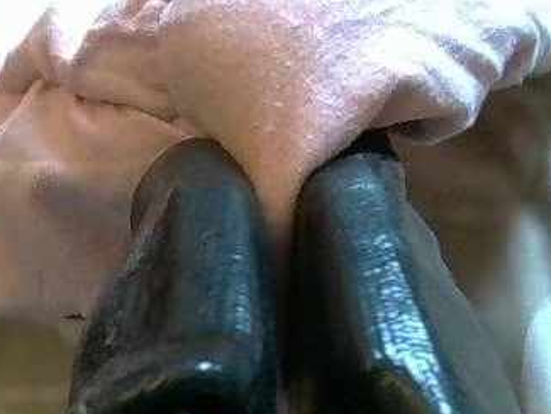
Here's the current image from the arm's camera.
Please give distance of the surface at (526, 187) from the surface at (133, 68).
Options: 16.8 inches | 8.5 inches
8.5 inches
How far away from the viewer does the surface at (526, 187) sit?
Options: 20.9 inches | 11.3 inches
11.3 inches
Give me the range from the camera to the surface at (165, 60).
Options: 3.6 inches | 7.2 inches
3.6 inches
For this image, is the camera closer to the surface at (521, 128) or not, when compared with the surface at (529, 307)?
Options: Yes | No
No
